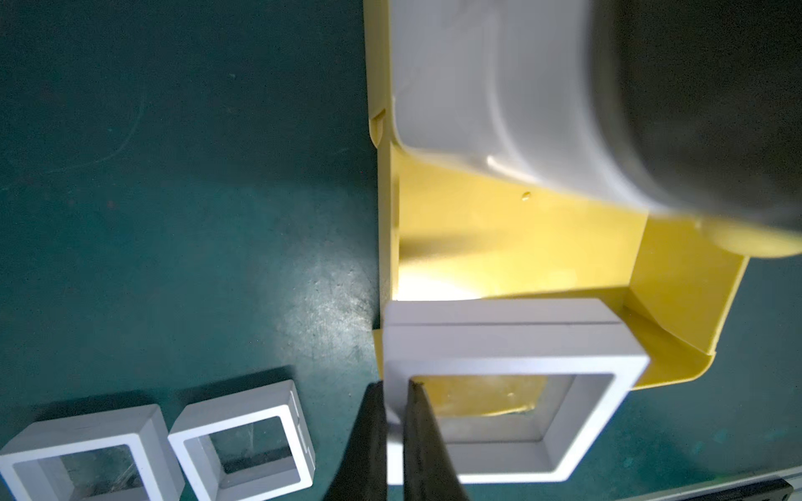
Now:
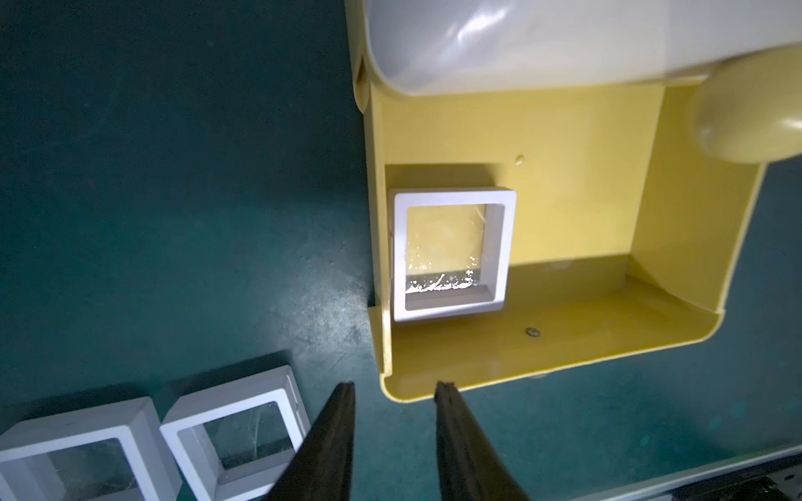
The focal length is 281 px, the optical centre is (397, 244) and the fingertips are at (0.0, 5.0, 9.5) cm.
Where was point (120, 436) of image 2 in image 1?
[129, 443]
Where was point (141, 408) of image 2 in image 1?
[150, 415]
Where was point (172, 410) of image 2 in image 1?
[179, 419]
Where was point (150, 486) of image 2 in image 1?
[155, 488]
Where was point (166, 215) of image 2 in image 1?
[180, 234]
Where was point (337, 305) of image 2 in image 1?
[342, 325]
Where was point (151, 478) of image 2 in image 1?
[156, 480]
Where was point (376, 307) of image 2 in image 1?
[380, 328]
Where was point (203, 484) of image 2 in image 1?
[205, 487]
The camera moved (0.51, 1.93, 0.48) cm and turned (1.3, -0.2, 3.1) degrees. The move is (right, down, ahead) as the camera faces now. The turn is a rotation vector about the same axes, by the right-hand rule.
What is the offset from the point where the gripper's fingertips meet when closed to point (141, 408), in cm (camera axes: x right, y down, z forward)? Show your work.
In image 1: (150, 415)
Lens distortion: small
Without the rotation = (150, 415) rotated by (-1.3, 0.2, -3.1) degrees = (158, 437)
Parallax in y = 437 - 408 = 29 px
Pixels from centre = 437 - 244 = 193 px
Depth = (focal length · move down - pixels from centre · move ahead) / parallax = (281 · 1.93 - 193 · 0.48) / 29 = (542.33 - 92.64) / 29 = 449.69 / 29 = 15.5 cm
Right of the camera ≈ -14.2 cm
Down from the camera ≈ 8.5 cm
From the fingertips = (right, down, depth) - fingertips = (-14.2, 8.5, 15.5) - (0.0, 5.0, 9.5) = (-14.2, 3.5, 6.0) cm
Between the fingers? no
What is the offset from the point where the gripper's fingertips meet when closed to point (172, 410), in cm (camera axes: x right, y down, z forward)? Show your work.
In image 1: (179, 419)
Lens distortion: small
Without the rotation = (179, 419) rotated by (-1.3, 0.2, -3.1) degrees = (187, 439)
Parallax in y = 439 - 410 = 29 px
Pixels from centre = 439 - 244 = 195 px
Depth = (focal length · move down - pixels from centre · move ahead) / parallax = (281 · 1.93 - 195 · 0.48) / 29 = (542.33 - 93.6) / 29 = 448.73 / 29 = 15.5 cm
Right of the camera ≈ -12.5 cm
Down from the camera ≈ 8.7 cm
From the fingertips = (right, down, depth) - fingertips = (-12.5, 8.7, 15.5) - (0.0, 5.0, 9.5) = (-12.5, 3.7, 6.0) cm
Between the fingers? no
